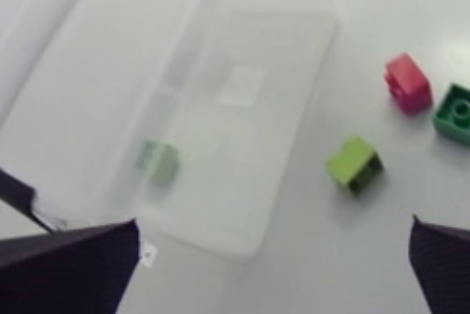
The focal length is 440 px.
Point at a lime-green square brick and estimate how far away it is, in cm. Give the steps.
Position in the image: (353, 164)
Endpoints: (338, 181), (372, 147)
Apparent size = sqrt((372 - 338)^2 + (181 - 147)^2) = 48 px
Real size ≈ 3.2 cm
Distance = focal length * real size / apparent size = 440 * 3.2 / 48 = 29.3 cm
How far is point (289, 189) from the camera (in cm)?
32.7
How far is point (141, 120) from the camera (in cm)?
16.8
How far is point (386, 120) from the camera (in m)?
0.322
